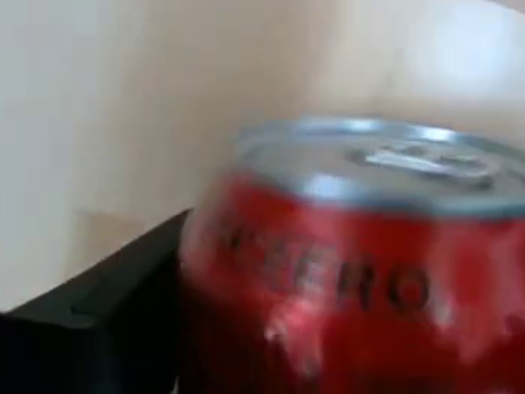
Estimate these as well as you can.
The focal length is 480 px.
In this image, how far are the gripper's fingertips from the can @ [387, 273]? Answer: About 47 millimetres.
